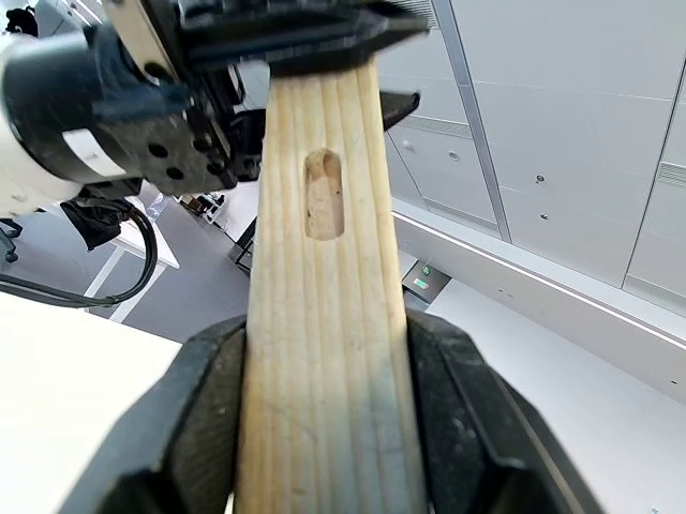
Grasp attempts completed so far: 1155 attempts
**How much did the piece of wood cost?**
Can't tell from the photo.

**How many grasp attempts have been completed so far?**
So far, 1155 grasp attempts have been completed.

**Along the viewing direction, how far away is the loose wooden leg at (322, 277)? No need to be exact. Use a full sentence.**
The camera is separated from the loose wooden leg at (322, 277) by 9 cm.

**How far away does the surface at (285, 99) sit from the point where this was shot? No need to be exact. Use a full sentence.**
In camera coordinates, the surface at (285, 99) has a depth of 11 cm.

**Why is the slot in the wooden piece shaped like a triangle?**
The slot isn't triangular; it is a long shape with rounded ends.

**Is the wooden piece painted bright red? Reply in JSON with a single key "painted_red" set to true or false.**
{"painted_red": false}

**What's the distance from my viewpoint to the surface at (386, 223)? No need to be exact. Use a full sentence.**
The range from the camera to the surface at (386, 223) is 9 cm.

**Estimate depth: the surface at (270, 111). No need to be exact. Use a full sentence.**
The surface at (270, 111) sits 11 cm from the camera.

